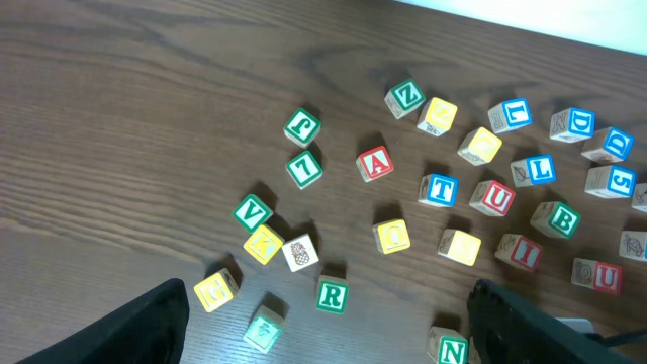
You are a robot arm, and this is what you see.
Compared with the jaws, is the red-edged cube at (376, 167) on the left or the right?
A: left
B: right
B

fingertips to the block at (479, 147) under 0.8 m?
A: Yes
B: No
A

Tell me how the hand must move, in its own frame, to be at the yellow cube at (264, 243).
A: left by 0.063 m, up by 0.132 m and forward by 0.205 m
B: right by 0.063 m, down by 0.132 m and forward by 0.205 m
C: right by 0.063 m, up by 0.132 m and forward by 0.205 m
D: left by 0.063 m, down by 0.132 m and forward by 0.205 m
D

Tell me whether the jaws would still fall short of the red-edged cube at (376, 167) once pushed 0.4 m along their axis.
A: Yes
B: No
B

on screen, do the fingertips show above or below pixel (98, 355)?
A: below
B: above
B

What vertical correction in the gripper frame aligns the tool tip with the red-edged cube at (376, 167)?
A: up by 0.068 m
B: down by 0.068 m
B

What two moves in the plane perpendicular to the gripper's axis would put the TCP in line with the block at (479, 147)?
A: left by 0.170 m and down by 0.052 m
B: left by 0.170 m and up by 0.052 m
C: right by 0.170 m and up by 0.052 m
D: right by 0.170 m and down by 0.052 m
D

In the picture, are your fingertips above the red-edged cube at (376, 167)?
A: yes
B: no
B

